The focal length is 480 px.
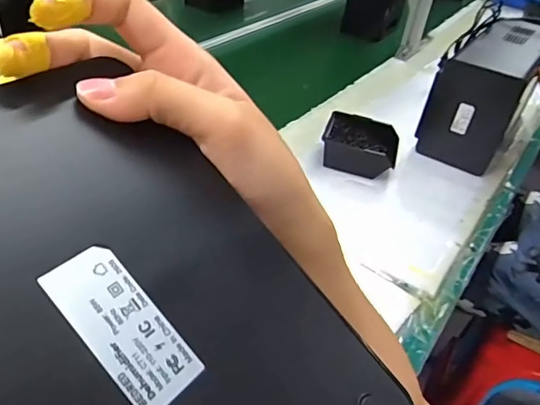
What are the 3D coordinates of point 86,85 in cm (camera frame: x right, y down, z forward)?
(-7.0, -4.4, 17.8)

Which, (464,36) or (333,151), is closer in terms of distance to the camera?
(333,151)

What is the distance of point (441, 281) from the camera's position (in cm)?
69.8

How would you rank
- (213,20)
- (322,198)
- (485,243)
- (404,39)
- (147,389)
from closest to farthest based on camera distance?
(147,389) → (485,243) → (322,198) → (404,39) → (213,20)

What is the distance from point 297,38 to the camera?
1.56 metres

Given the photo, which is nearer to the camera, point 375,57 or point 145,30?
point 145,30

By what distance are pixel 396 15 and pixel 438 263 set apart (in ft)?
3.13

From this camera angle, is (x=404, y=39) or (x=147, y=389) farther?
(x=404, y=39)

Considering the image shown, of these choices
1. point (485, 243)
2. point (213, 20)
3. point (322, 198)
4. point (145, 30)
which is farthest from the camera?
point (213, 20)

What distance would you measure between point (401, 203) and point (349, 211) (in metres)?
0.09

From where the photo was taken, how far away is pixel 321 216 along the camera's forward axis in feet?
0.80

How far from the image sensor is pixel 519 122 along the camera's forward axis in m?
1.14

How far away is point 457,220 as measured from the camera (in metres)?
0.81

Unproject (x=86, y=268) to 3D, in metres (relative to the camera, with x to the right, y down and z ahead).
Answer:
(-0.059, 0.021, 0.150)

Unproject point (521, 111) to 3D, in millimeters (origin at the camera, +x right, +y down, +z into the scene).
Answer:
(561, -203, 1119)

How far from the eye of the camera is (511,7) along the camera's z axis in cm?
203.1

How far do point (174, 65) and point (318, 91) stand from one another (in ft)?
4.76

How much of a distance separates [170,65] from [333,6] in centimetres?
150.9

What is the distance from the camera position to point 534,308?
2.896 feet

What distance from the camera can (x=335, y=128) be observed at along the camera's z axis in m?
0.92

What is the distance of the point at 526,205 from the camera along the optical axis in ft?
3.62

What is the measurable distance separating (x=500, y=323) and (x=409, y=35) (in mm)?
822

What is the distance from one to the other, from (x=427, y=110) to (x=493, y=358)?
20.53 inches
